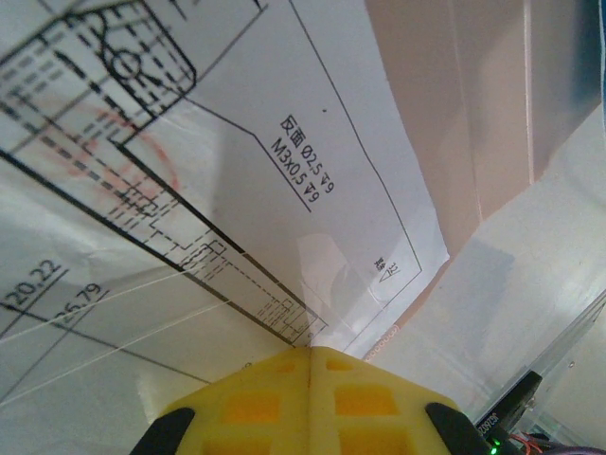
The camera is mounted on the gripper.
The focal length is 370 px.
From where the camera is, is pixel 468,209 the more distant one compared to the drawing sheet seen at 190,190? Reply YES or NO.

YES

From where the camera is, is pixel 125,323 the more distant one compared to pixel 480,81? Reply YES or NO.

NO

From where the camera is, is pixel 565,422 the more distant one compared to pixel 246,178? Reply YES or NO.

YES

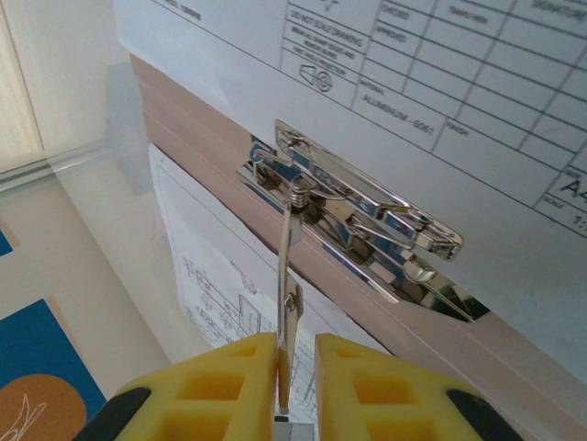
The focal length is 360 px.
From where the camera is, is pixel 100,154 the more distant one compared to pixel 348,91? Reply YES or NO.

YES

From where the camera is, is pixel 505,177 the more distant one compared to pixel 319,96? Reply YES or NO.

NO

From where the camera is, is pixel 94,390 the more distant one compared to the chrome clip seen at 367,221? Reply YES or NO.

YES

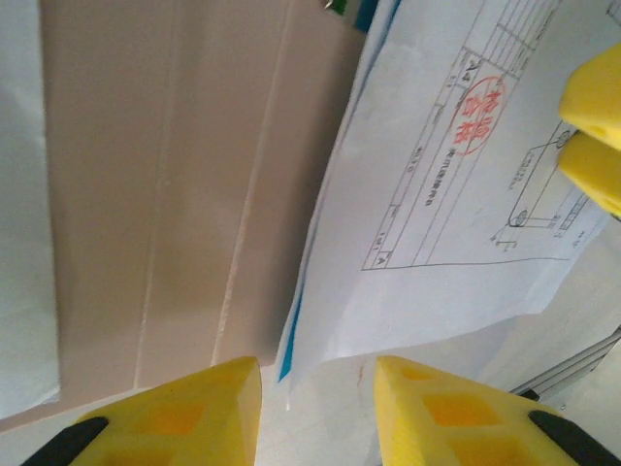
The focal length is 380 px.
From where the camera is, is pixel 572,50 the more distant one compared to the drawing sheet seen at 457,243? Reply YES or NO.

NO

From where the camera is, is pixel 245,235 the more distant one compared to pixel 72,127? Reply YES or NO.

YES

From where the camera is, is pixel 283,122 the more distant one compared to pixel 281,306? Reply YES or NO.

NO

